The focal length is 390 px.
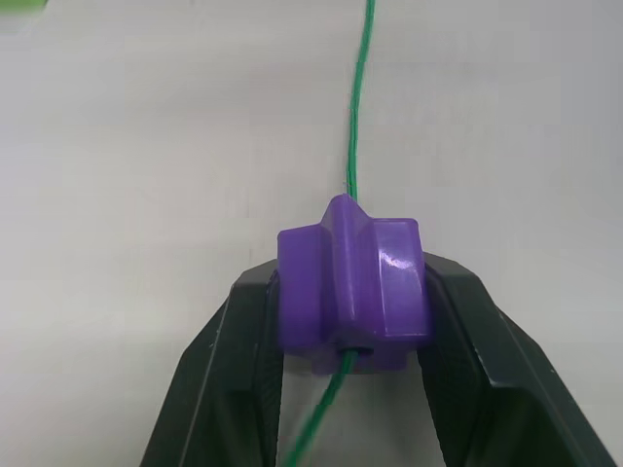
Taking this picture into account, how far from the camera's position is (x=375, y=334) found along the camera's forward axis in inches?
2.83

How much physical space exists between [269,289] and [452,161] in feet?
0.239

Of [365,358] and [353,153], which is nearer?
[365,358]

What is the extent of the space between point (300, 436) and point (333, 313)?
3.1 cm

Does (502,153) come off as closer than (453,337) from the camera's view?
No

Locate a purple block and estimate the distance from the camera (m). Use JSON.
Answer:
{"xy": [351, 291], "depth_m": 0.072}

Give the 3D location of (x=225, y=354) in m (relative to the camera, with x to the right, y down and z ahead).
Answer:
(-0.014, 0.020, 0.063)

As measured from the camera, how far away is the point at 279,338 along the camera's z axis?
76mm

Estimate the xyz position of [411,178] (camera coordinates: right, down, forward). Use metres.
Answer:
(0.030, -0.017, 0.115)

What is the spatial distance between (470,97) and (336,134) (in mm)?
45

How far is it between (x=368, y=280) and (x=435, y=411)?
30 mm

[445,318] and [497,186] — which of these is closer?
[445,318]

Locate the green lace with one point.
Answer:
(357, 106)

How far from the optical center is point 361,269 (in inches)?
3.02

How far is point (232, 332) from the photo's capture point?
6.6 centimetres

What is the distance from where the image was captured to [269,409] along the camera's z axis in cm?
6.7

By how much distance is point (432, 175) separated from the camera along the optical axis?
0.378 ft

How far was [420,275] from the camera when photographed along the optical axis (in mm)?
78

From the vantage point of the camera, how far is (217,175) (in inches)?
4.89
